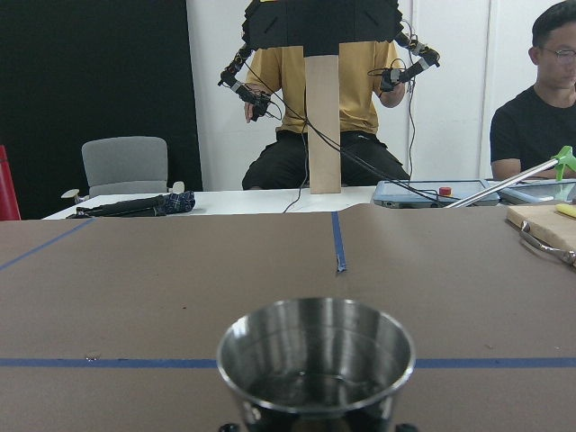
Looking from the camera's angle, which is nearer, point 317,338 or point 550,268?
point 317,338

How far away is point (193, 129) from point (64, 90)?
72.9cm

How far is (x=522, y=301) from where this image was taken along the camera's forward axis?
0.357 m

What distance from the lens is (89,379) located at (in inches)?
11.21

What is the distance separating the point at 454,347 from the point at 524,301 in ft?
0.344

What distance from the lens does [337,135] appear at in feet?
4.032

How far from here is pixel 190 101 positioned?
7.612ft

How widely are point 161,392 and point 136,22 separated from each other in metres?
2.366

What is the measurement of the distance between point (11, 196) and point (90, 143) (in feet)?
5.059

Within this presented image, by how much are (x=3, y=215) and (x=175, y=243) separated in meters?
0.449

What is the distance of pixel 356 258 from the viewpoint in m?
0.471

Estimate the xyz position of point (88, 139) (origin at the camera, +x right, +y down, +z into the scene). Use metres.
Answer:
(-1.127, -0.448, 2.360)

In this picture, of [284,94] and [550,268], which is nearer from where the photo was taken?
[550,268]

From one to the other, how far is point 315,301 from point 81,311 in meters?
0.265

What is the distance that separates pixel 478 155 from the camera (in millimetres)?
2497

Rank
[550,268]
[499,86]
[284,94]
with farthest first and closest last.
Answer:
[499,86], [284,94], [550,268]

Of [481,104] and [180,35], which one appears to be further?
[481,104]

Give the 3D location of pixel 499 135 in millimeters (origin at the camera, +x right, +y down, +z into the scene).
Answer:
(794, -312, 1570)

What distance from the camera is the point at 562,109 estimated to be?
1.504 meters

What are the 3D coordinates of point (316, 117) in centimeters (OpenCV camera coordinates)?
(8.1, -29.4, 121.9)

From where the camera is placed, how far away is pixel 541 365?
0.895 feet

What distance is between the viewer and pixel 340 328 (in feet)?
0.704

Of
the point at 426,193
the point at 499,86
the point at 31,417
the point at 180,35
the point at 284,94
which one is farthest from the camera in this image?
the point at 499,86
